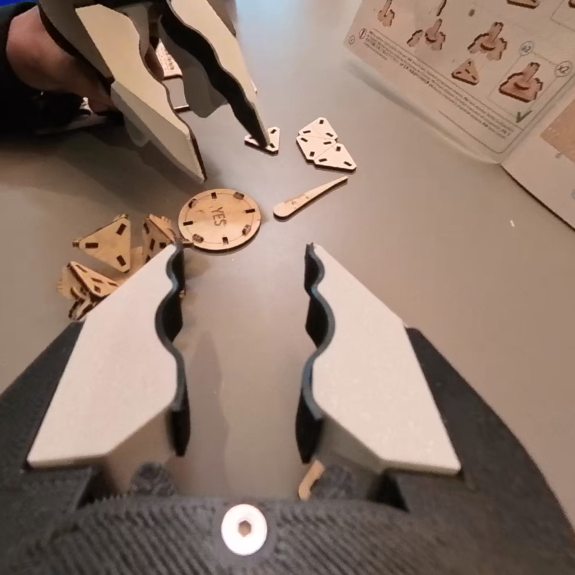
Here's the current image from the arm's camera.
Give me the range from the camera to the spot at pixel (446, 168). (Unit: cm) about 26.7 centimetres
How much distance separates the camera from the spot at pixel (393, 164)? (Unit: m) about 0.268 metres
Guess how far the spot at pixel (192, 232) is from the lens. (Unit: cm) about 22.1 centimetres
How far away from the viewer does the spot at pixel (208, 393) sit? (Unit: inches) about 6.8 inches
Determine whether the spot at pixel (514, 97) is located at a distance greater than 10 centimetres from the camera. yes
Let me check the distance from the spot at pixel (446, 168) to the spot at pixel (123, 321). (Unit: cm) about 25.1 centimetres
